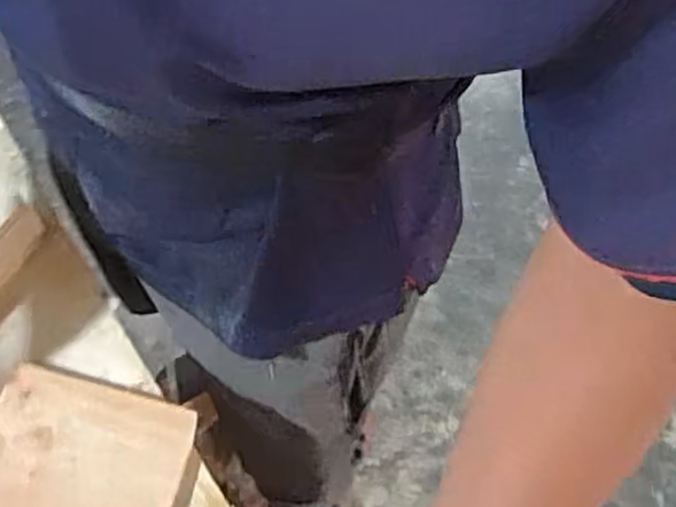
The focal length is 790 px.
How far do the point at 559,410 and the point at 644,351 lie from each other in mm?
43

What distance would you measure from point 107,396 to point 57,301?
0.08 m

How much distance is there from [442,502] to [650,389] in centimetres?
10.7

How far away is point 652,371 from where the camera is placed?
0.33 m

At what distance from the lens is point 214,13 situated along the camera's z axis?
0.904ft

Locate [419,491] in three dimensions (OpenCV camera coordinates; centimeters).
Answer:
(12.5, 36.9, 124.9)

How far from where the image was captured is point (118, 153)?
44.9 cm

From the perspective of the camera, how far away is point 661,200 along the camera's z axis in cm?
27.7

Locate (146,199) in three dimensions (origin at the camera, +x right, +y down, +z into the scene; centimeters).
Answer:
(-11.6, -3.3, 47.7)

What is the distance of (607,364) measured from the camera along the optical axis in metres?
0.34

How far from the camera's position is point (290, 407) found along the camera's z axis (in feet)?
1.80

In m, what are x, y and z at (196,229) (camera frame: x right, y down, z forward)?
(-0.087, -0.015, 0.483)

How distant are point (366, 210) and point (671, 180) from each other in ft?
0.67

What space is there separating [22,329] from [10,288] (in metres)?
0.03

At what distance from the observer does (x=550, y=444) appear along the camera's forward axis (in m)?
0.34

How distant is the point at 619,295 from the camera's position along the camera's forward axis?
0.34m

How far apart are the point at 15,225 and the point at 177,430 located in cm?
17.5

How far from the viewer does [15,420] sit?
51.3 centimetres
